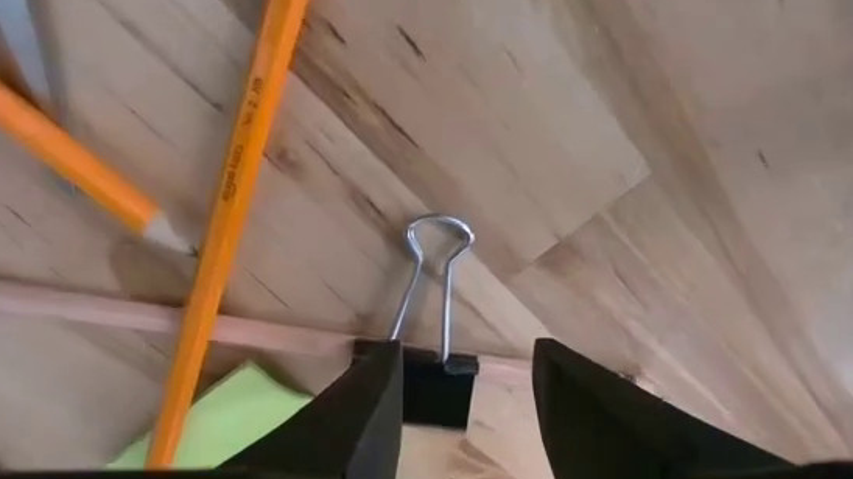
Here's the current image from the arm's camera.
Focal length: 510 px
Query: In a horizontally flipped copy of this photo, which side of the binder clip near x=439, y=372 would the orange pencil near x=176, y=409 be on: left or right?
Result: right
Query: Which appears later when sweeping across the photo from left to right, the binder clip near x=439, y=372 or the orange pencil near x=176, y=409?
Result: the binder clip
